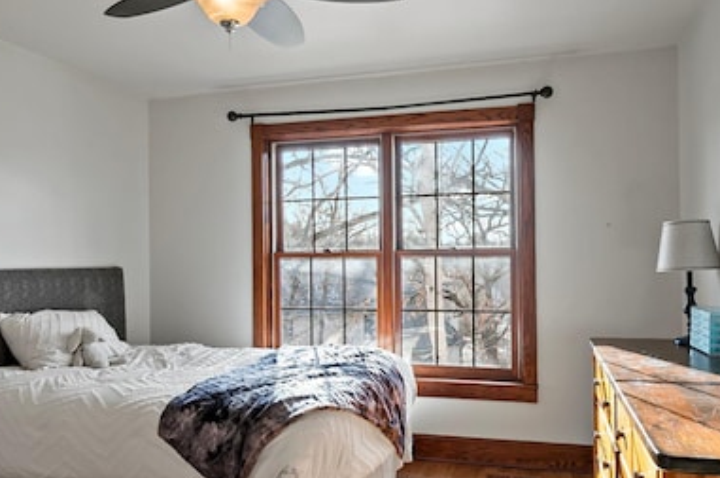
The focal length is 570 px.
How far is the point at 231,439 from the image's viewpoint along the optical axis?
2.14 m

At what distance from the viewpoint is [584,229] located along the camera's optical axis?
345 cm

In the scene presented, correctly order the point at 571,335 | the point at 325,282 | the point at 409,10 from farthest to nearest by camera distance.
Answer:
the point at 325,282 > the point at 571,335 > the point at 409,10

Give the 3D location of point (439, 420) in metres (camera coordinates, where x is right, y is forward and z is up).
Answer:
(0.52, 3.65, -1.18)

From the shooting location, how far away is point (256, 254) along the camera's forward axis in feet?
13.6

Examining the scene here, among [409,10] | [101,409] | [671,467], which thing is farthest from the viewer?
[409,10]

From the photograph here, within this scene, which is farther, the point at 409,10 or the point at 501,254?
the point at 501,254

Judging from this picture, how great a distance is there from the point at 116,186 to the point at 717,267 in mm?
3750

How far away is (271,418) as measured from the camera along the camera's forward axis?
2.12 m

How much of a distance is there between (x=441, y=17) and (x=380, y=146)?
3.66 ft

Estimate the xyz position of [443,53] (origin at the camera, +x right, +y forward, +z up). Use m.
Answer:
(0.51, 3.48, 1.11)

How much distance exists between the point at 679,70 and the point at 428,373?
239cm

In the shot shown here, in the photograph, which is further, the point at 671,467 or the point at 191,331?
the point at 191,331

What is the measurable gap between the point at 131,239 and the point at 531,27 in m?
3.07

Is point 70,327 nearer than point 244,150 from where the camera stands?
Yes

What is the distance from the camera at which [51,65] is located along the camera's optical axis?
3704 mm

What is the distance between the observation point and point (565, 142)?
11.5 ft

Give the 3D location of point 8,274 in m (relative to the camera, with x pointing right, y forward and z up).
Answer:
(-1.93, 3.30, -0.20)

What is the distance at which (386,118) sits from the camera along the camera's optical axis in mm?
3849

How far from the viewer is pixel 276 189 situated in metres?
4.23

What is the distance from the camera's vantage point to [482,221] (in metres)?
3.73

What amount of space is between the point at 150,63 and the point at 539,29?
236 cm

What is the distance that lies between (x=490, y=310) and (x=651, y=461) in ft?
7.76
